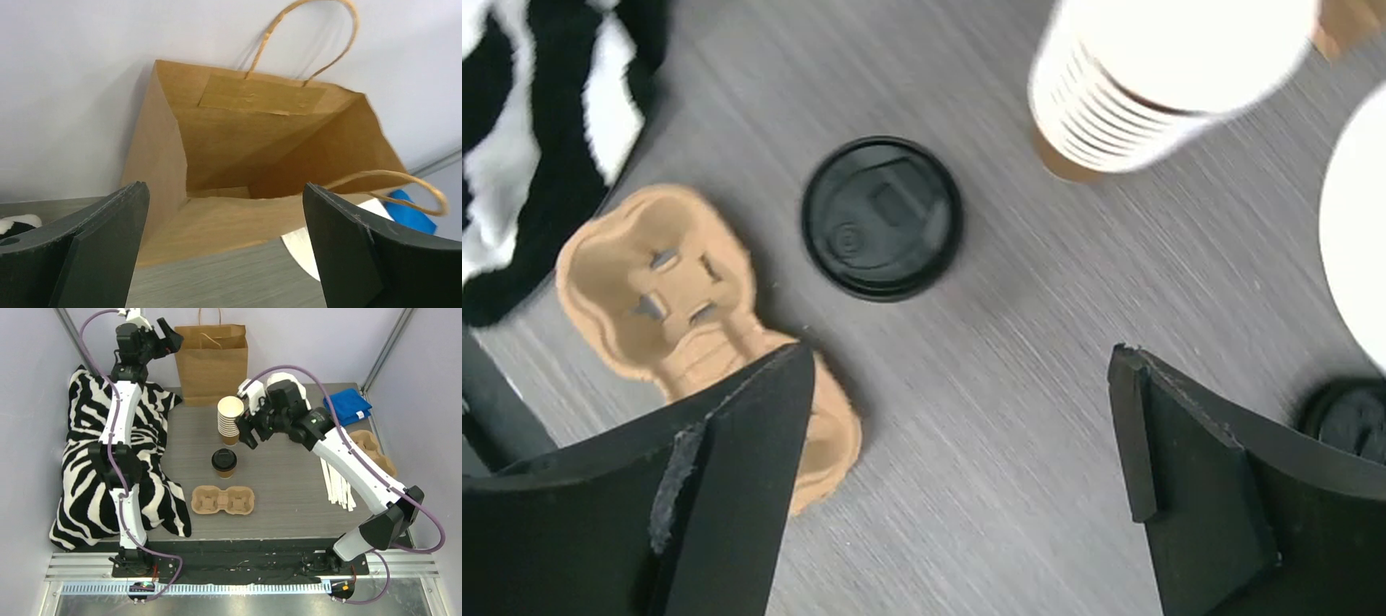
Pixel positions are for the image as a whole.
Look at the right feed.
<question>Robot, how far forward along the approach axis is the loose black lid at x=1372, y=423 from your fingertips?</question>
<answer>Looks like 115 millimeters.</answer>
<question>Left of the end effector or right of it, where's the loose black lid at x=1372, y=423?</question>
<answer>Right, no doubt.</answer>
